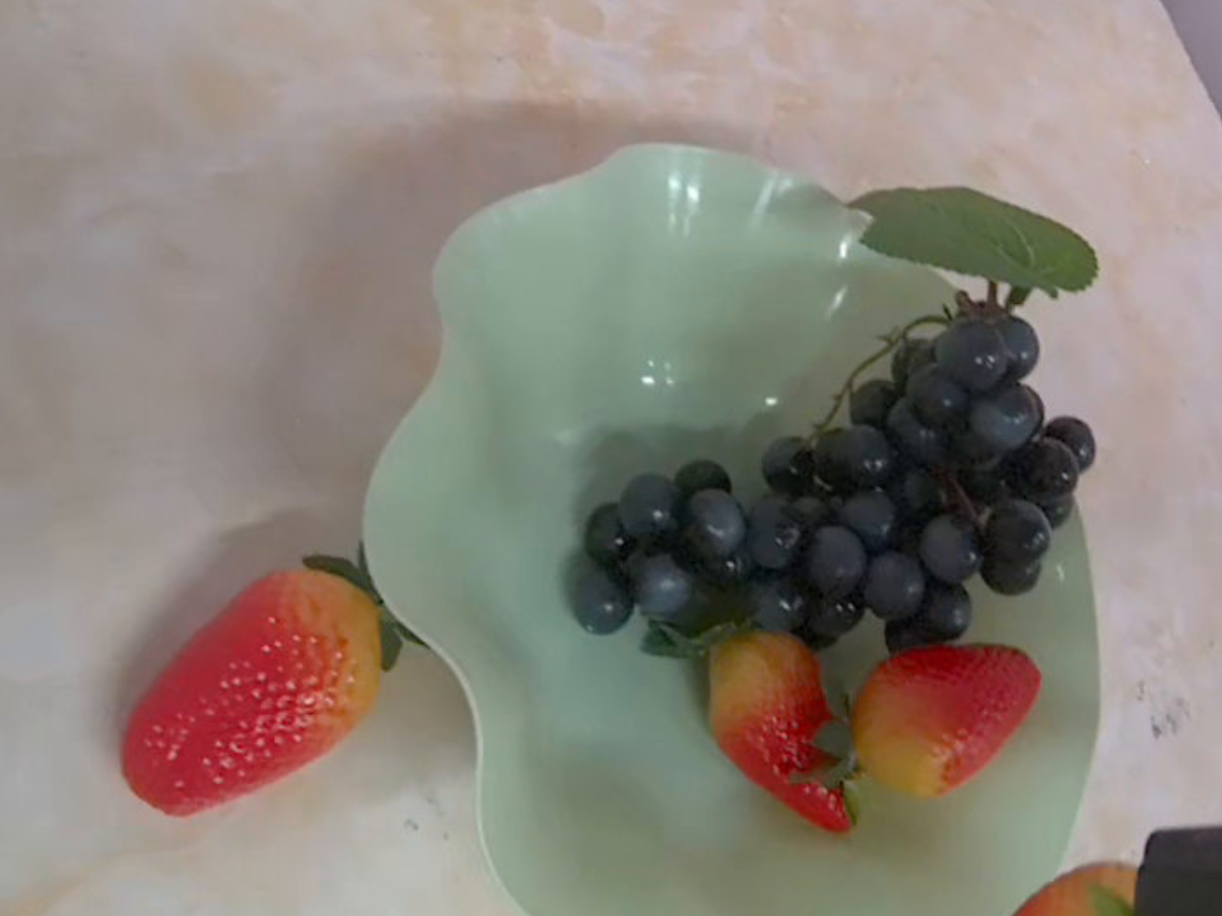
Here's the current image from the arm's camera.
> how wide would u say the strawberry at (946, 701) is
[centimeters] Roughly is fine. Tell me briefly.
To grasp the strawberry at (946, 701), the gripper must open about 5 cm.
